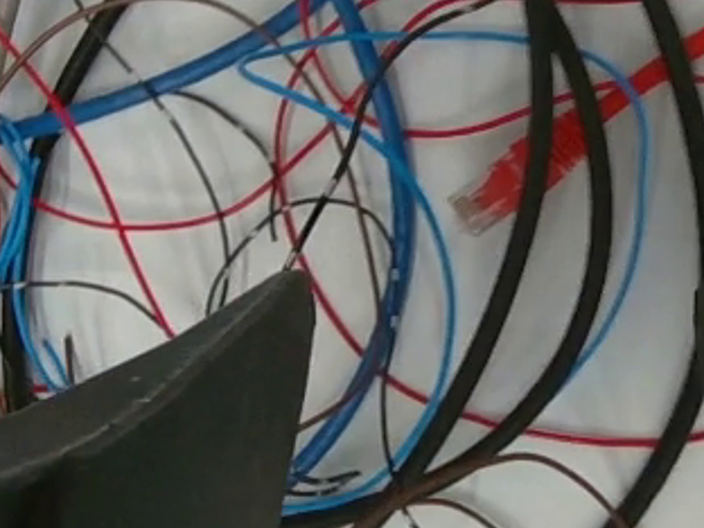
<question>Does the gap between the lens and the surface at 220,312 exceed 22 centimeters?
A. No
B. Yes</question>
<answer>A</answer>
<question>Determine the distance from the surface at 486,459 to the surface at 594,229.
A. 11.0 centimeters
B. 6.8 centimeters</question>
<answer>B</answer>
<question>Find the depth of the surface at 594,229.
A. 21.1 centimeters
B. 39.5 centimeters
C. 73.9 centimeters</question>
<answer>A</answer>
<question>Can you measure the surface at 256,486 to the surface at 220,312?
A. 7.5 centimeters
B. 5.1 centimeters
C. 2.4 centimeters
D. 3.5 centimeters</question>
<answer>C</answer>
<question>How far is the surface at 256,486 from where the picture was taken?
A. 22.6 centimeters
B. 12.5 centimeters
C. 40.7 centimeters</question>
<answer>B</answer>
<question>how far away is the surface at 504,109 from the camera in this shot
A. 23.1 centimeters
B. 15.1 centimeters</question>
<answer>A</answer>
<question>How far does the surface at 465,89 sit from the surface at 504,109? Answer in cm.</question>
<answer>1.2 centimeters.</answer>
